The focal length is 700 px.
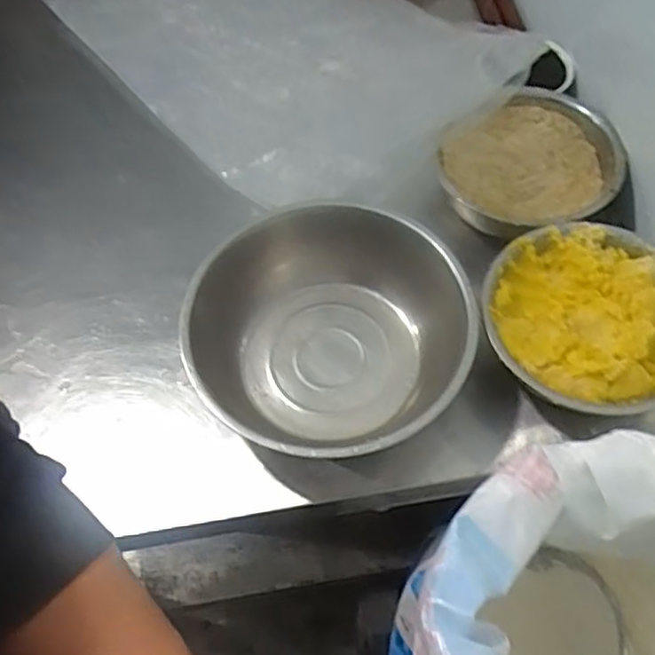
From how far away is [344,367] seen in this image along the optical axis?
2.362 feet

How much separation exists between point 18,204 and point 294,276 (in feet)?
1.174

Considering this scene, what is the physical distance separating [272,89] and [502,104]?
30.7 centimetres

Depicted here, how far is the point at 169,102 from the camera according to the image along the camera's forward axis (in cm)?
89.6

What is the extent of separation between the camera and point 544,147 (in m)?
0.859

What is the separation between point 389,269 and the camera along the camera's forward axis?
2.416 feet

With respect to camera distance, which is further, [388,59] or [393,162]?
[388,59]

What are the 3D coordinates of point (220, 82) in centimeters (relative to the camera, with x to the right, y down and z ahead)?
(-14.2, -32.5, 92.9)

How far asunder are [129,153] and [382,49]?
389mm

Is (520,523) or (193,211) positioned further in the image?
(193,211)

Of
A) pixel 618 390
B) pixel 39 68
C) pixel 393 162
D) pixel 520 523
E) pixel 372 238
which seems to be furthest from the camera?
pixel 39 68

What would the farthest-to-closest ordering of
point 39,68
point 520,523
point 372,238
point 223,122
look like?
1. point 39,68
2. point 223,122
3. point 372,238
4. point 520,523

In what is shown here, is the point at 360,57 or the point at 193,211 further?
the point at 360,57

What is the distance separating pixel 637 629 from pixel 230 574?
0.694 meters

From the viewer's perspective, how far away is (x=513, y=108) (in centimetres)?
86.0

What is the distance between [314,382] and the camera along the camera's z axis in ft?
2.352

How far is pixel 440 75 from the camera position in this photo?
1.034 metres

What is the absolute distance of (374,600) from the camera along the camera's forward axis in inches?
49.85

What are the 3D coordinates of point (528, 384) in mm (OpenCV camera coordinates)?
(180, 51, 626)

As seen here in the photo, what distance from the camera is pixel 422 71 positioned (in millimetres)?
1048

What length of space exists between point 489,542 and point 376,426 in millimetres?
178

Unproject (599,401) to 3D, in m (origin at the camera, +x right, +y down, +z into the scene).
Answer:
(0.244, 0.066, 0.626)

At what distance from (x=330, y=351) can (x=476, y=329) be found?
0.165m
